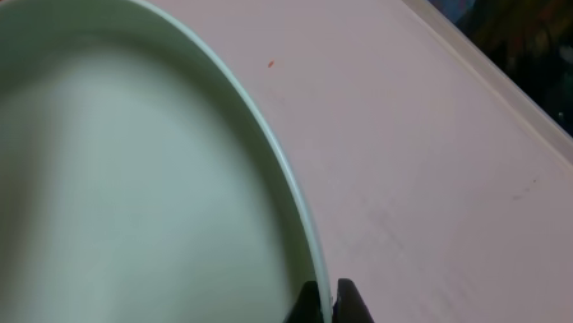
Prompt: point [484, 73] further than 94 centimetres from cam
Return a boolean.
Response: false

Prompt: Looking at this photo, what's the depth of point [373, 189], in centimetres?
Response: Around 53.7 centimetres.

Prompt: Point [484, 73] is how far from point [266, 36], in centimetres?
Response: Straight line: 31.1 centimetres.

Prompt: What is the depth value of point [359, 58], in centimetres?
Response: Its depth is about 54.4 centimetres.

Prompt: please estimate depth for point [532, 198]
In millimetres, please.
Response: I'd estimate 438 millimetres.

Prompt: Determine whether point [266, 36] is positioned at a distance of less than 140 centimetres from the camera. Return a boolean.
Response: true

